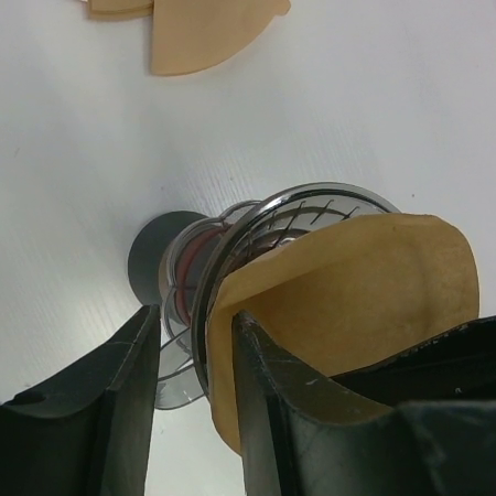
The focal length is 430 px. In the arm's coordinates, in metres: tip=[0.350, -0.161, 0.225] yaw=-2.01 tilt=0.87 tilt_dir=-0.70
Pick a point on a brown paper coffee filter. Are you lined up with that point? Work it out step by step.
Brown paper coffee filter: pixel (369, 286)
Where the gripper would land if lowered straight down: (193, 320)
Offset right in the image ≈ 0.066 m
Offset up in the image ≈ 0.010 m
Image right, in the arm's axes = (cos(yaw), sin(yaw)) = (cos(-2.01), sin(-2.01)) = (-0.425, -0.905)
Image up, in the arm's axes = (-sin(yaw), cos(yaw)) = (0.905, -0.425)
Move = offset right * image right + offset up * image up = 0.066 * (-0.425, -0.905) + 0.010 * (0.905, -0.425) = (-0.019, -0.064) m
Goal = tip + move = (0.350, -0.161) + (-0.019, -0.064) = (0.331, -0.225) m
Distance to move = sqrt((-0.019)^2 + (-0.064)^2) = 0.067 m
Lined up (within 0.02 m)? 0.067 >= 0.02, so no
